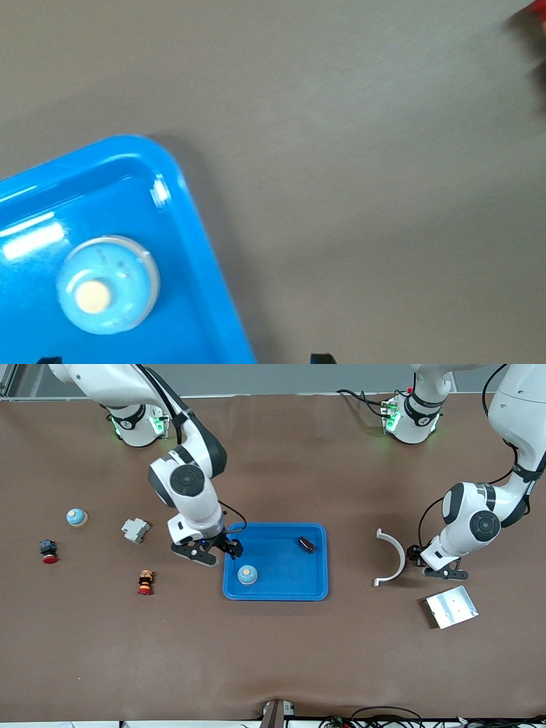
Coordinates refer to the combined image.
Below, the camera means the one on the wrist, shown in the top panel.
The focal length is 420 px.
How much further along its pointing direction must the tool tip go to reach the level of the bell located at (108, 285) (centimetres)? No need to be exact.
9 cm.
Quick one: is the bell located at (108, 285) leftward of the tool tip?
Yes.
